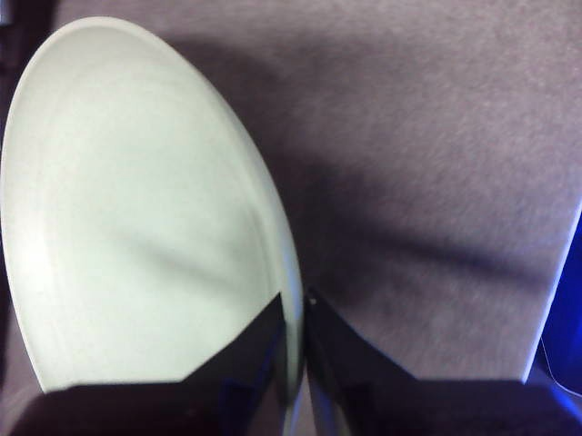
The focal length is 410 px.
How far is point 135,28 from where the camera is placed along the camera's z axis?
0.14 meters

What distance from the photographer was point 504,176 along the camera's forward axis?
0.16 metres

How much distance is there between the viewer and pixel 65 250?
0.22m

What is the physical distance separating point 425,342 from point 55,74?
0.20 metres

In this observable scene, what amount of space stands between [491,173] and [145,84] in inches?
5.42

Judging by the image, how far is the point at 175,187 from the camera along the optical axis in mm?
176

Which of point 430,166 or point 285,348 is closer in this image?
point 285,348

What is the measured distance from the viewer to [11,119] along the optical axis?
0.20m

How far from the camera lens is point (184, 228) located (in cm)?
18.0

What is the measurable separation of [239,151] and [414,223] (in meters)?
0.09

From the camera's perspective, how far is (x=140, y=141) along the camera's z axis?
0.18 m

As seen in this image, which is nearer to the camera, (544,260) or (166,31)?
(544,260)

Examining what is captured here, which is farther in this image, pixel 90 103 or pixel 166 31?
pixel 166 31

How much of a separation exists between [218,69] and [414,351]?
0.17 m

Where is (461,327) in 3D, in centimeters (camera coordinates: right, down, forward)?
(6.7, 4.5, 17.0)

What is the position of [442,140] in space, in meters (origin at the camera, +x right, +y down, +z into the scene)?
(0.059, -0.032, 0.169)

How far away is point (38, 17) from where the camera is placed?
0.26 meters

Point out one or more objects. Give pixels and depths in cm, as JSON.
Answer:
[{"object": "plate", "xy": [136, 208], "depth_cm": 19.2}]
